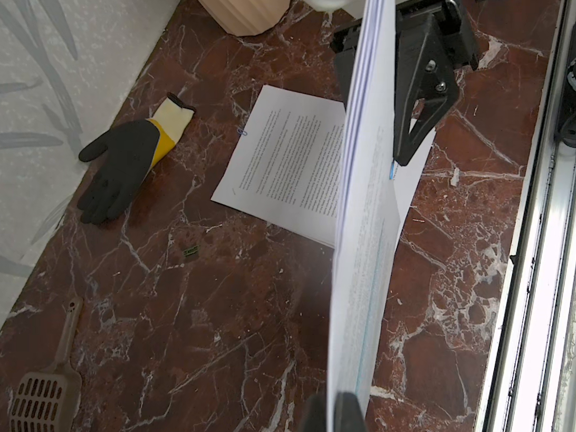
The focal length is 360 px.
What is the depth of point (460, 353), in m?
0.44
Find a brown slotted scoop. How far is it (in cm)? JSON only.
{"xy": [46, 400], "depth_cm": 49.0}
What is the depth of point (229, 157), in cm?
59.0
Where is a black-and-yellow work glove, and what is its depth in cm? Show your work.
Position in the image: (137, 143)
Edges: (80, 209), (169, 94)
Size in pixels = sqrt((169 - 80)^2 + (209 - 94)^2) = 145 px
Real size ≈ 23.7 cm
Distance from the camera = focal length * real size / size in pixels = 360 * 23.7 / 145 = 58.8 cm
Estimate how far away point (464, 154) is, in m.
0.52
